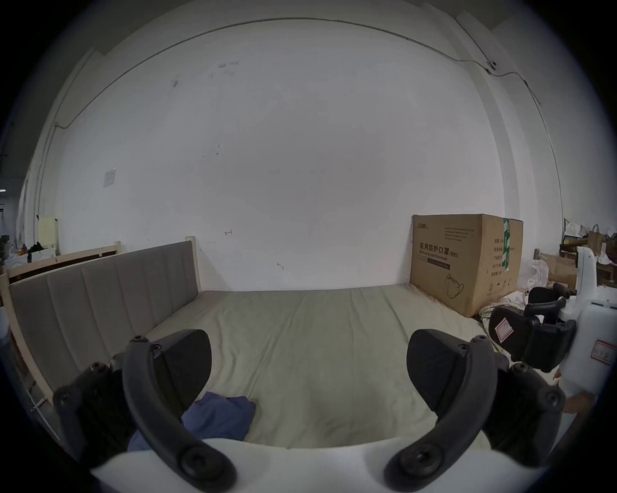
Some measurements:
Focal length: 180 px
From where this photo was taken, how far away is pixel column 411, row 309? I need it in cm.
80
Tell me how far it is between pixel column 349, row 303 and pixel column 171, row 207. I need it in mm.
1325
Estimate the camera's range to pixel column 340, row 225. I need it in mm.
1134
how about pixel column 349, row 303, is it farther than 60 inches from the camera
no
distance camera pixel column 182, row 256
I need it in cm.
91
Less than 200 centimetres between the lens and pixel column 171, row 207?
yes
